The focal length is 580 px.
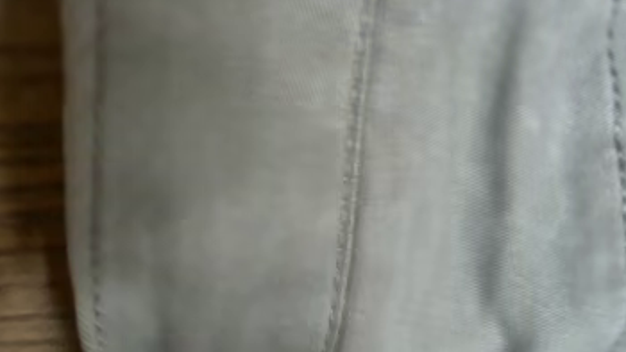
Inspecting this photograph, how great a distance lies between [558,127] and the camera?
0.133 meters

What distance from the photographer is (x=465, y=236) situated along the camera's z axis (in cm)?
12.4

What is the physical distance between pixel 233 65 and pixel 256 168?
0.71 inches

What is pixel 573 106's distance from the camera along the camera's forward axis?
5.27 inches

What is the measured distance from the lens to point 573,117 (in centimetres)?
13.4

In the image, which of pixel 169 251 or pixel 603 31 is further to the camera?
pixel 603 31

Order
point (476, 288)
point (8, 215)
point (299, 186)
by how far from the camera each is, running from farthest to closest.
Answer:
1. point (476, 288)
2. point (299, 186)
3. point (8, 215)

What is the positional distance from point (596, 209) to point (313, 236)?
0.072 meters

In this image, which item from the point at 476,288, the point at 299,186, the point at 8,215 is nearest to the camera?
the point at 8,215

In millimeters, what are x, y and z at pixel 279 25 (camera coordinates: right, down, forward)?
(-6, -25, 99)

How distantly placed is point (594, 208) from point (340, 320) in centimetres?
6.7

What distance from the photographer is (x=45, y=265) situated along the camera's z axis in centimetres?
8.7

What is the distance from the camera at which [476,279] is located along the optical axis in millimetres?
126

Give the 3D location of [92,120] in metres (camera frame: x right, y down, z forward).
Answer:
(-0.034, -0.009, 0.086)

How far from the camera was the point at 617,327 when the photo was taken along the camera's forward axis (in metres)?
0.146

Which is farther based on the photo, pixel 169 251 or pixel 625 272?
pixel 625 272

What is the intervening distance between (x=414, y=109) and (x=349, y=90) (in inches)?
0.57

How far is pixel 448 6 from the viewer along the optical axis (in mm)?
115

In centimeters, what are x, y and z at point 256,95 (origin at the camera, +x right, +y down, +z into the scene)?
(-1.0, -1.4, 9.9)

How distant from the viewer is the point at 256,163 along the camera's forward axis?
10.0cm

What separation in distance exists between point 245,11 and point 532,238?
7.9cm

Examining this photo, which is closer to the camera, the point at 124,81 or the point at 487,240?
the point at 124,81
